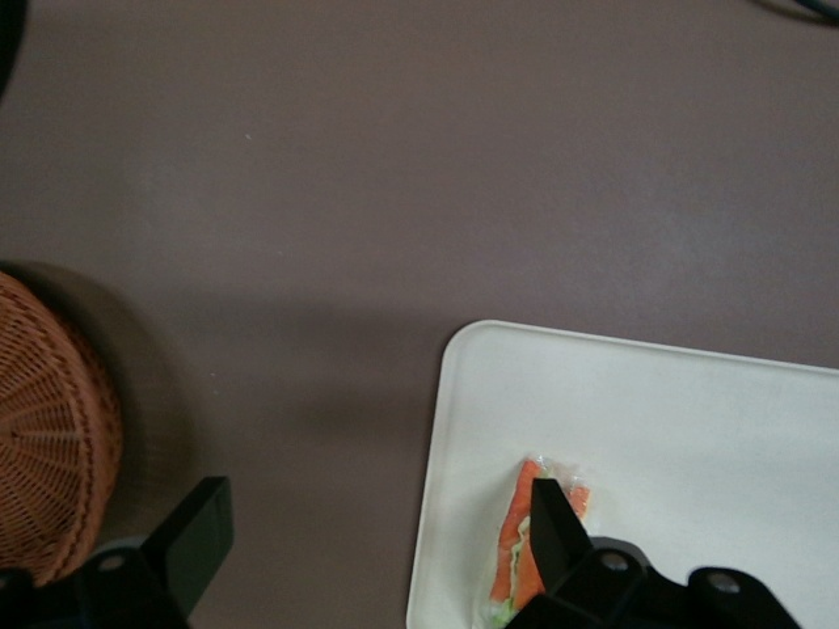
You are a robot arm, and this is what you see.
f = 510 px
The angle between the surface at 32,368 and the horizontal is 2 degrees.
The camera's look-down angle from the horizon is 82 degrees.
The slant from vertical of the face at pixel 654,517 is 90 degrees.
